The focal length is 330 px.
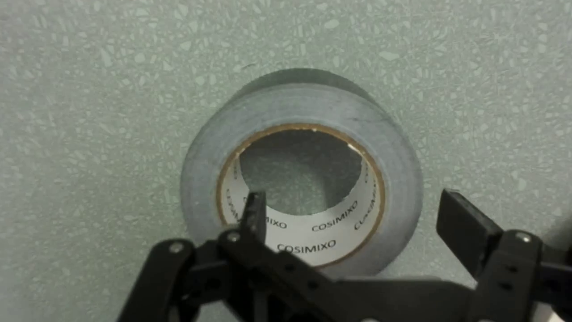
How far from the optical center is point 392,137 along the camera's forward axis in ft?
0.430

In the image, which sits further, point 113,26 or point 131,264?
point 131,264

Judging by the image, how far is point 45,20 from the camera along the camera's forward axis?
181mm

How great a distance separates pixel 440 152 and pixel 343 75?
0.257 ft

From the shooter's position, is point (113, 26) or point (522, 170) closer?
point (113, 26)

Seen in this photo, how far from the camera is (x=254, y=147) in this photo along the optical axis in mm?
212

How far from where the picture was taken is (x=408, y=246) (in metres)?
0.234

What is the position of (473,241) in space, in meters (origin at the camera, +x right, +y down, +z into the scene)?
(0.074, 0.032, 0.130)

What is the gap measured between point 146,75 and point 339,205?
5.69 inches

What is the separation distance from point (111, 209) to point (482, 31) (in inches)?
10.13

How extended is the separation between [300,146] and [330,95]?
0.275 ft

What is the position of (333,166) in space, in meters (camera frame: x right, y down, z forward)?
(0.030, 0.002, 0.214)

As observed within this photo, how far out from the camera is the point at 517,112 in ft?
0.632

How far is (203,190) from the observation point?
162 millimetres

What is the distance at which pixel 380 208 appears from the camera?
5.91 inches

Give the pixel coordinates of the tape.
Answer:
[321, 230]

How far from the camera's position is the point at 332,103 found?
0.423 ft

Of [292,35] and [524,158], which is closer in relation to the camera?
[292,35]
